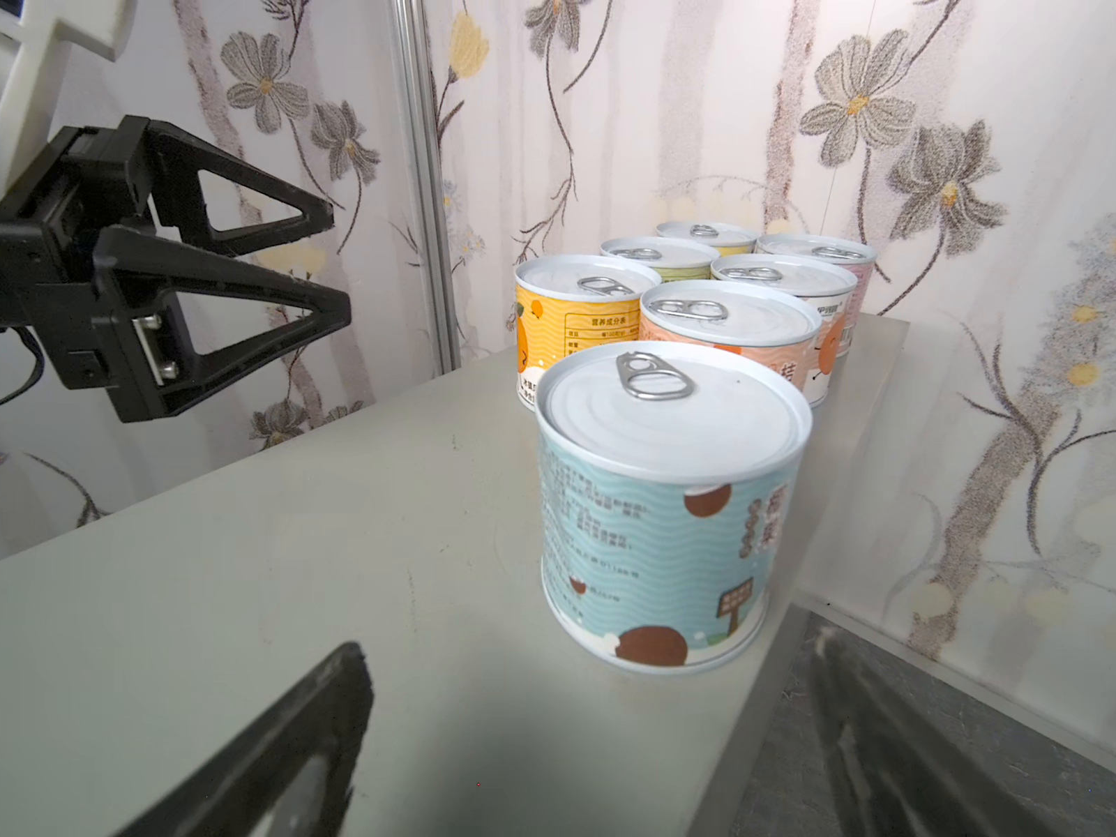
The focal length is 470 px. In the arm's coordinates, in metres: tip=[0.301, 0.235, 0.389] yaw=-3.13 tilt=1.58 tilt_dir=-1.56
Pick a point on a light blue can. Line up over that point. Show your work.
Light blue can: pixel (669, 508)
Where the gripper would land: (580, 771)
Gap right in the image ≈ 0.018 m
Gap up in the image ≈ 0.022 m
Image right, in the arm's axes = (cos(yaw), sin(yaw)) = (cos(-3.13), sin(-3.13)) = (-1.000, -0.012)
Image up, in the arm's axes = (-sin(yaw), cos(yaw)) = (0.012, -1.000)
Move = gap right × image right + gap up × image up = 0.018 × (-1.000, -0.012) + 0.022 × (0.012, -1.000) = (-0.018, -0.022) m
New position = tip + move = (0.301, 0.235) + (-0.018, -0.022) = (0.283, 0.213) m
Distance to move = √((-0.018)² + (-0.022)²) = 0.028 m
Lined up before moving (within 0.02 m)? 0.028 ≥ 0.02, so no
